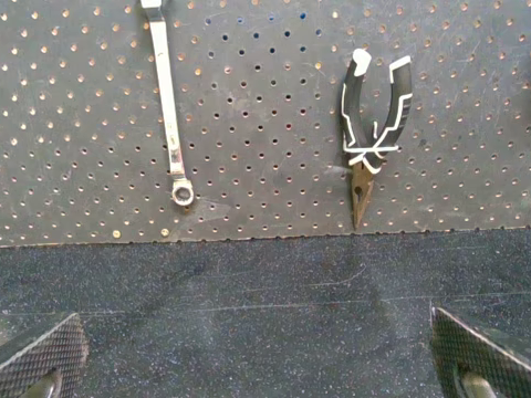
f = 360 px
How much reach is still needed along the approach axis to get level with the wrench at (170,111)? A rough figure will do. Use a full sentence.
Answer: Along where the gripper points, the separation between its tips and the wrench at (170,111) is 0.24 metres.
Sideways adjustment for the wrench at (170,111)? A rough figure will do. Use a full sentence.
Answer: In the left-right direction, the wrench at (170,111) is displaced from the claw by 0.08 metres to the left.
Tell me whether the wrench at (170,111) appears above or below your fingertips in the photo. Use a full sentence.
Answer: The wrench at (170,111) appears above the fingertips in the photo.
